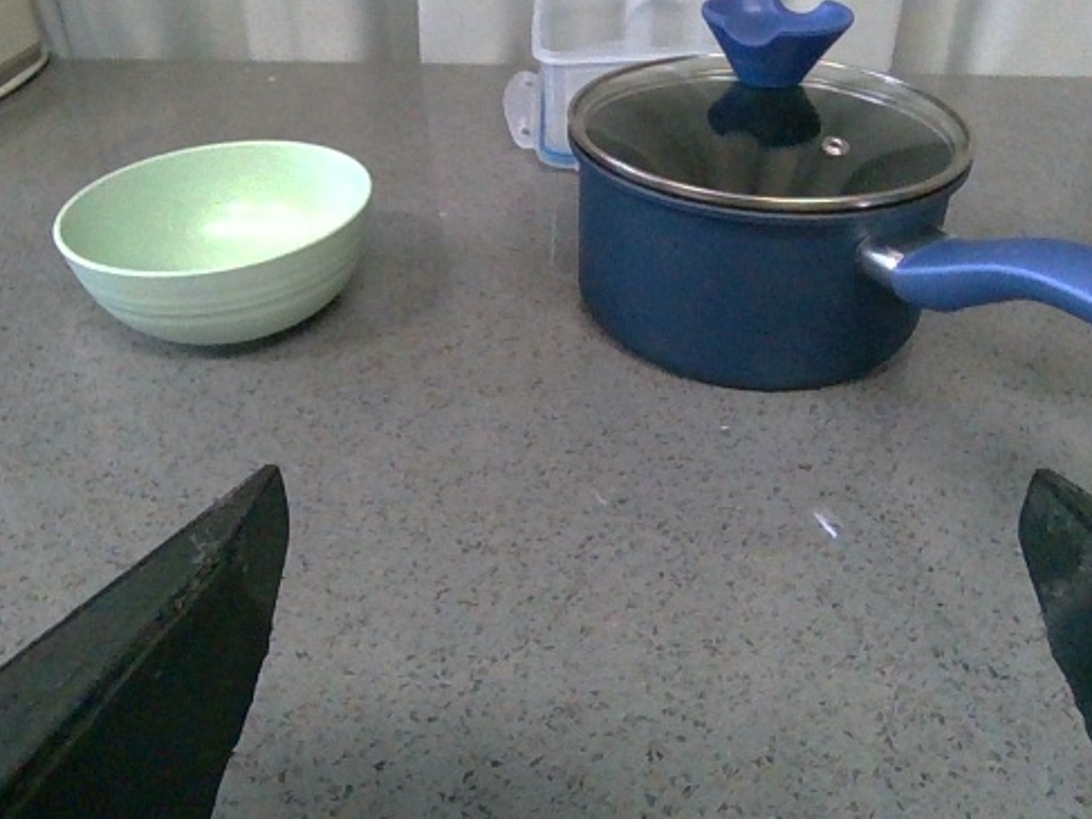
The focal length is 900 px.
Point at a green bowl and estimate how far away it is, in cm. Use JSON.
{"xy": [216, 238], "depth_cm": 44.4}
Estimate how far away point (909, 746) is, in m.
0.230
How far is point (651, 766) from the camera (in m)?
0.226
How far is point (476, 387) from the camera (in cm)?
36.5
